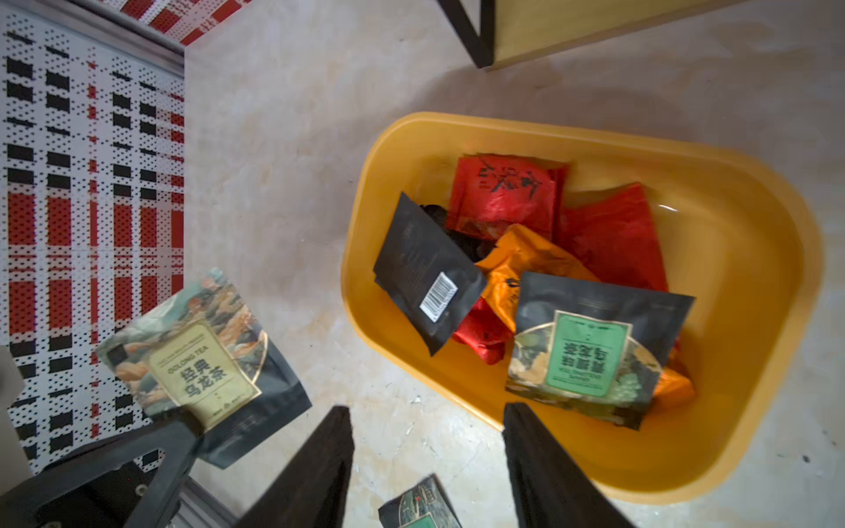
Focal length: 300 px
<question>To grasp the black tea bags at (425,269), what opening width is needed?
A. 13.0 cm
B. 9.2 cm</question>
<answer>B. 9.2 cm</answer>
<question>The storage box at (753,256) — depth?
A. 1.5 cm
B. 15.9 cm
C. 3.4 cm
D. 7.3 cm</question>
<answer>B. 15.9 cm</answer>
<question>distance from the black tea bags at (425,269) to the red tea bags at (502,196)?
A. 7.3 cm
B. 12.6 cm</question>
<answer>A. 7.3 cm</answer>
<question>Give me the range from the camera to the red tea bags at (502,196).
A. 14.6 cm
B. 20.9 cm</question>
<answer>B. 20.9 cm</answer>
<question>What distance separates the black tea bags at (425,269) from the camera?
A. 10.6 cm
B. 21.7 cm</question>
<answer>B. 21.7 cm</answer>
